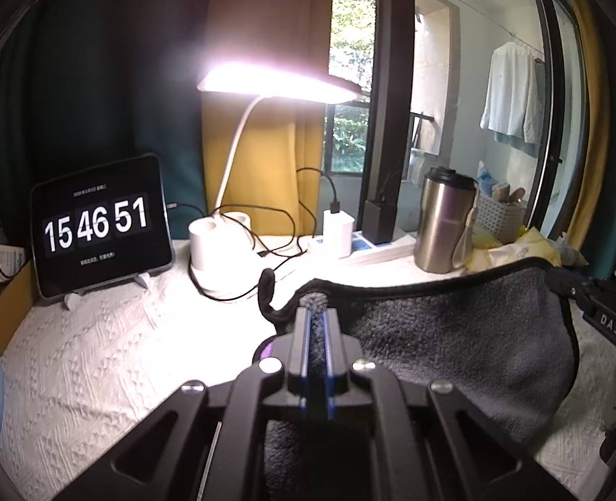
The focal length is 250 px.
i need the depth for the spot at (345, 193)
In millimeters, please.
~2069 millimeters.

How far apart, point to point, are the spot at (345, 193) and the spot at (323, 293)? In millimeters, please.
~2024 millimeters.

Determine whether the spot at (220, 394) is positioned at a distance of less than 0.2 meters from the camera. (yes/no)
Yes.

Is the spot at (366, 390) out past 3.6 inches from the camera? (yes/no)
No.

